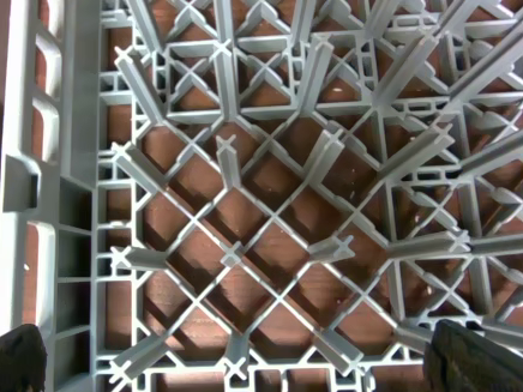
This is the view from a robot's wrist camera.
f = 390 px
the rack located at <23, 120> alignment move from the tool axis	left: 10.5 cm, then up: 3.3 cm
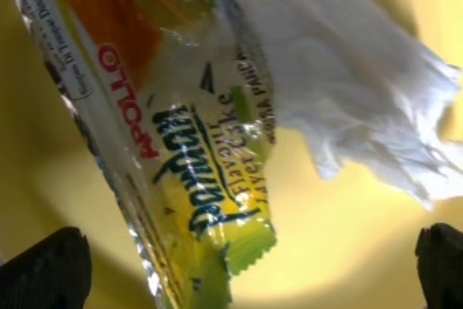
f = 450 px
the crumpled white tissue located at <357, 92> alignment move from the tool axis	right: 3.1 cm, then up: 1.6 cm
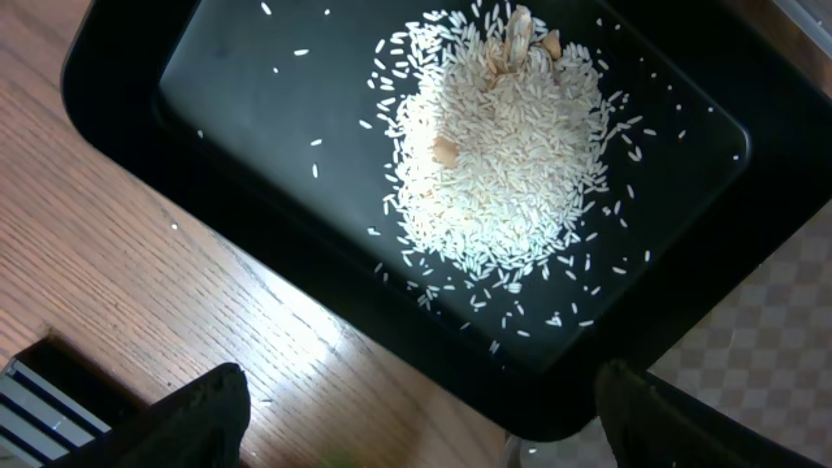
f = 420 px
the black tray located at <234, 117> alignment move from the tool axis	left: 8.9 cm, then up: 3.4 cm
